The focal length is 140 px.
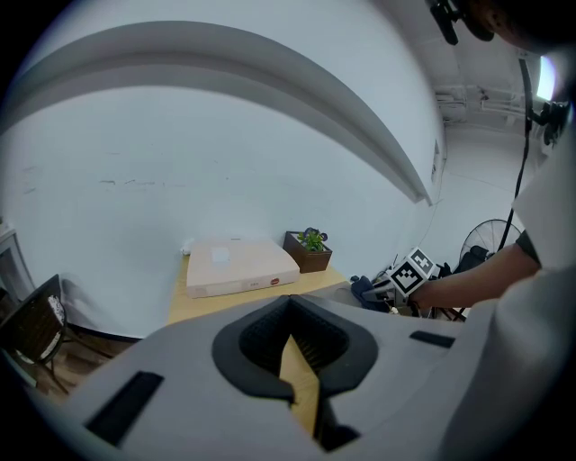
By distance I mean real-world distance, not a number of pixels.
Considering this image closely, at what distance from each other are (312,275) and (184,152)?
25.11 inches

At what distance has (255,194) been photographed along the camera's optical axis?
0.51 m

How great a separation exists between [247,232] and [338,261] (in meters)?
0.70

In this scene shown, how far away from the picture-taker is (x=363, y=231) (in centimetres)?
96.8

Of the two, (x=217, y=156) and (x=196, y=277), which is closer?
(x=196, y=277)

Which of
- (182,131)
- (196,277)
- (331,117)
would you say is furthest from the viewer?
(331,117)

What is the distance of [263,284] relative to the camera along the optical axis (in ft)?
1.22

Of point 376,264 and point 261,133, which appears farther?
point 376,264

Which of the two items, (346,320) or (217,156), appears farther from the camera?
(217,156)

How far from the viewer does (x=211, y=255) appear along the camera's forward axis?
1.248 ft

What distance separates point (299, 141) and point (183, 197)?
0.49 m

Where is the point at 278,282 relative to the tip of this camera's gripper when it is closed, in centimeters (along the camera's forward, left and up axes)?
(29.1, 3.9, -10.5)

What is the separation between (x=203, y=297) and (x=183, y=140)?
0.48 metres

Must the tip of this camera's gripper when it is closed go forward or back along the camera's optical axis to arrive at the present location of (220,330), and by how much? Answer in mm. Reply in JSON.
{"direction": "back", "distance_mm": 52}

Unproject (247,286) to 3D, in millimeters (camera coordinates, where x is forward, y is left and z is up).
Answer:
(349, 112, -154)

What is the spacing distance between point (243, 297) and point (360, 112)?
86.4cm

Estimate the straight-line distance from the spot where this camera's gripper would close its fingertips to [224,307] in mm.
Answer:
286

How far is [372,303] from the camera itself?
32.0 cm

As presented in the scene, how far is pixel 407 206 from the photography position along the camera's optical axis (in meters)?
1.28

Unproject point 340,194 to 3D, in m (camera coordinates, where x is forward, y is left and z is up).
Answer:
(0.718, -0.289, 0.199)

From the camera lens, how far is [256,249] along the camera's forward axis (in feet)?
1.56

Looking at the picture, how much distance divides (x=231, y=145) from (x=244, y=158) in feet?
0.21

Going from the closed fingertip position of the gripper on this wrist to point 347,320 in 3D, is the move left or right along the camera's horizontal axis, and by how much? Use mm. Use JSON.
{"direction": "right", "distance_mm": 26}

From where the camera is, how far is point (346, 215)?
0.81 m

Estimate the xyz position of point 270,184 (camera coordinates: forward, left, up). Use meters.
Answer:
(0.525, 0.073, 0.186)

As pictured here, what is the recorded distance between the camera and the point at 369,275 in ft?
4.51

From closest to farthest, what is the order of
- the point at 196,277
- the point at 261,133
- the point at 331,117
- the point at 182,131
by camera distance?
1. the point at 196,277
2. the point at 182,131
3. the point at 261,133
4. the point at 331,117
